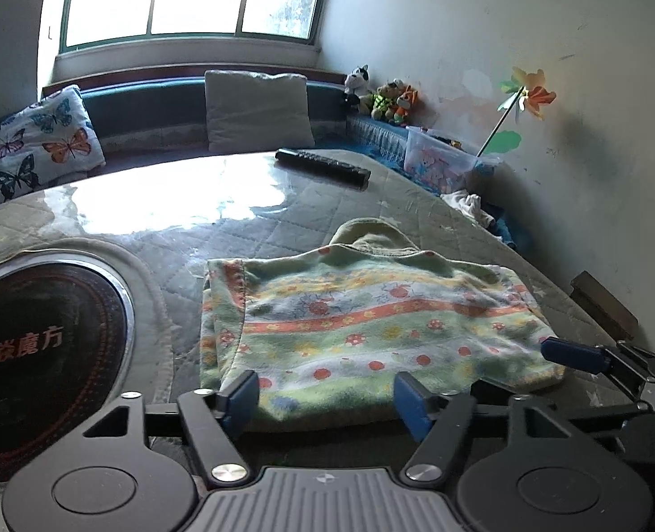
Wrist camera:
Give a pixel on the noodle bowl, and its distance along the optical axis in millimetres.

Can't see any noodle bowl

Locate a plastic box with one point.

[441, 160]

Point to the folded fleece garment, then give the depth in millimetres.

[369, 322], 236 mm

From the black remote at pixel [322, 165], how far is point [582, 366]?

481 mm

